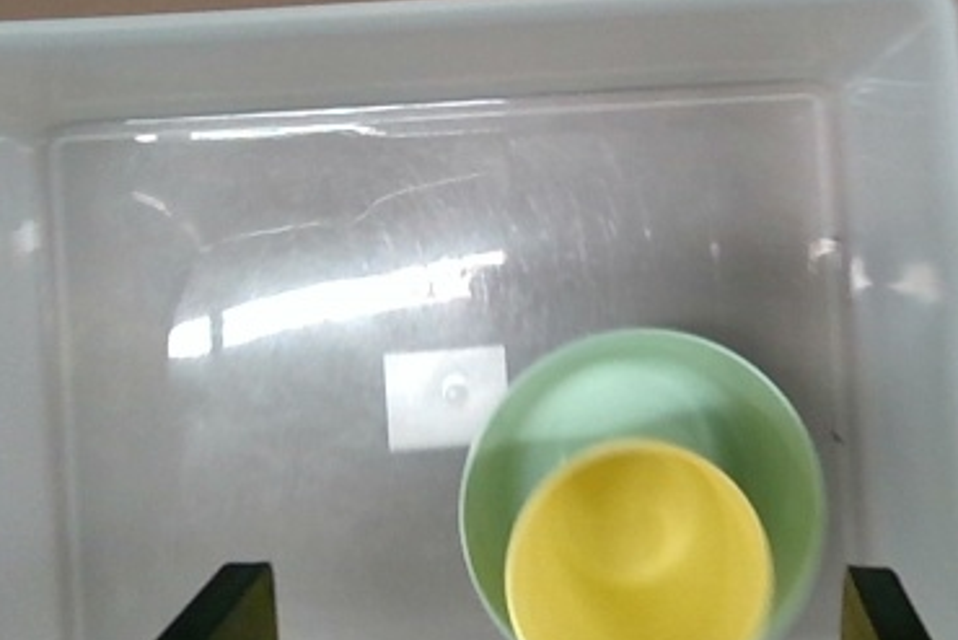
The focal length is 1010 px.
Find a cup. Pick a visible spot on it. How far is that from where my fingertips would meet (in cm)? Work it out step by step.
Where the fingertips would meet: at (558, 631), depth ≈ 16.4 cm
Cup: at (646, 498), depth ≈ 33.4 cm
Ahead = object depth − fingertip depth = 33.4 − 16.4 = 17.0 cm
Right of the fingertips ≈ 1.8 cm
Down from the fingertips ≈ 2.0 cm
Total distance = √(ahead² + right² + down²) = √(17.0² + 1.8² + 2.0²) = 17.2 cm
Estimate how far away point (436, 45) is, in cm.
30.4
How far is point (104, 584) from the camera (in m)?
0.361
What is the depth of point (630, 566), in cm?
33.3
